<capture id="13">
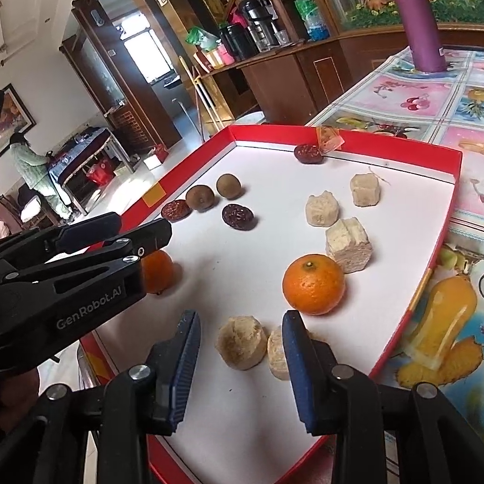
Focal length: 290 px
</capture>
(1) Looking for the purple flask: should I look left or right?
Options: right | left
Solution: right
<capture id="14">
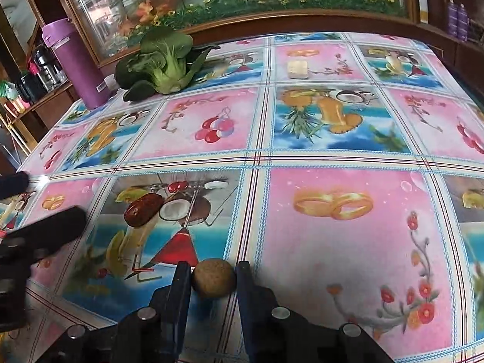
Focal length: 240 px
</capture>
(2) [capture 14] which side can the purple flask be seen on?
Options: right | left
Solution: left
